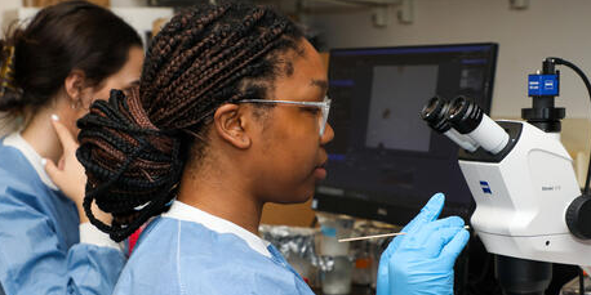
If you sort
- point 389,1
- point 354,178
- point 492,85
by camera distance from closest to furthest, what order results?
1. point 492,85
2. point 354,178
3. point 389,1

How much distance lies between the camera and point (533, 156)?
37.9 inches

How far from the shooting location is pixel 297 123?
0.96m

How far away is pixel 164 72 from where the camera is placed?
3.12 ft

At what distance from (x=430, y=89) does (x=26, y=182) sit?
85 cm

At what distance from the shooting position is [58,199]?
5.51ft

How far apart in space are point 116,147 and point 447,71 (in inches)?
27.9

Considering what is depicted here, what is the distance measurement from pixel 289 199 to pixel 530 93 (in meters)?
0.36

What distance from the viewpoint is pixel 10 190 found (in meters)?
1.57

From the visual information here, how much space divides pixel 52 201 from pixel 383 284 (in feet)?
2.89

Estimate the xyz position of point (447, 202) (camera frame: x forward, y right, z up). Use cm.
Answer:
(142, 28, -10)

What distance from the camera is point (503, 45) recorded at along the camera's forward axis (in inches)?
72.7

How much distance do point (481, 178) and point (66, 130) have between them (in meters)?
1.02

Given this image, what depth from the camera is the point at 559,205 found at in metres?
0.98

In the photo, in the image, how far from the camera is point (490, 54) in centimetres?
136

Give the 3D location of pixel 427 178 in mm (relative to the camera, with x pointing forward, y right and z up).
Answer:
(1473, 251, -59)

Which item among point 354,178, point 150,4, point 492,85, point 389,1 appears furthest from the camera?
point 150,4

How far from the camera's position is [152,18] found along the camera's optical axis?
2.64 meters

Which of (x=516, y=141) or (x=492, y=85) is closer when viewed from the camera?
(x=516, y=141)

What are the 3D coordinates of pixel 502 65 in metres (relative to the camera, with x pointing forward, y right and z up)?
(1.86, 0.50, 0.20)

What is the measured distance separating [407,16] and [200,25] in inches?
50.3

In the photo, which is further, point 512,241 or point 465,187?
point 465,187

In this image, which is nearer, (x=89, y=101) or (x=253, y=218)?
(x=253, y=218)
